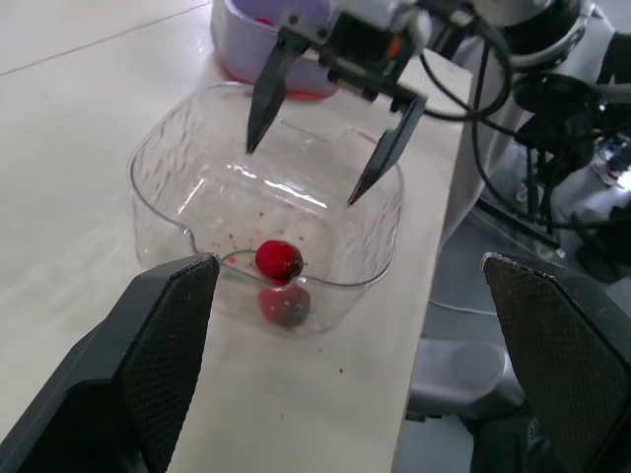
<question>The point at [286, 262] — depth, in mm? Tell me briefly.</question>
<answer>The camera sees the point at [286, 262] at a depth of 251 millimetres.</answer>
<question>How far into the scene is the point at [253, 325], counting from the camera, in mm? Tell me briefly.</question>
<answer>In camera coordinates, the point at [253, 325] has a depth of 241 millimetres.</answer>
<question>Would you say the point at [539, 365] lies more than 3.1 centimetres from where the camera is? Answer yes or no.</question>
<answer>Yes</answer>
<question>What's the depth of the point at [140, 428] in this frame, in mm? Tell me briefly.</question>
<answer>From the lens, the point at [140, 428] is about 61 millimetres away.</answer>
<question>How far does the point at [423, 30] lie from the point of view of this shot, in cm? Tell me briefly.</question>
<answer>The point at [423, 30] appears at a camera distance of 22.5 centimetres.</answer>
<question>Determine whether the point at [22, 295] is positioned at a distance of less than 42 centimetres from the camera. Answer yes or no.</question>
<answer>Yes</answer>
